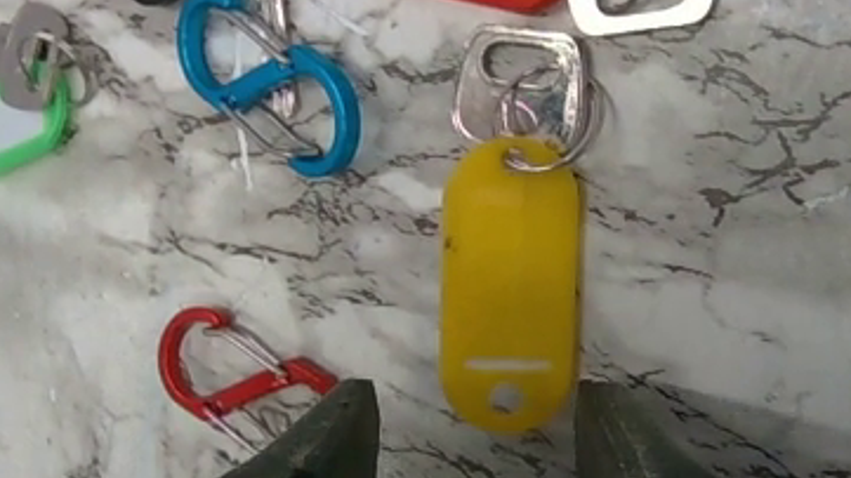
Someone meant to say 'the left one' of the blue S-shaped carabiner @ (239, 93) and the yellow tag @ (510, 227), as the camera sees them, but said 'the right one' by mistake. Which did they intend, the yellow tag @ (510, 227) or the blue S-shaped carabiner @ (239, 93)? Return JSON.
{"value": "the blue S-shaped carabiner"}
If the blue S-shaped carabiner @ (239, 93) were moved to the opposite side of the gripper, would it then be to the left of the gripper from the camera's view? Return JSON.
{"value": "no"}
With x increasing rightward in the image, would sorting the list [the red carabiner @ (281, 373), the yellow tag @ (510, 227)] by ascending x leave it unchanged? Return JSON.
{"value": "yes"}
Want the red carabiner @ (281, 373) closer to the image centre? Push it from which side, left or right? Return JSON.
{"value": "left"}
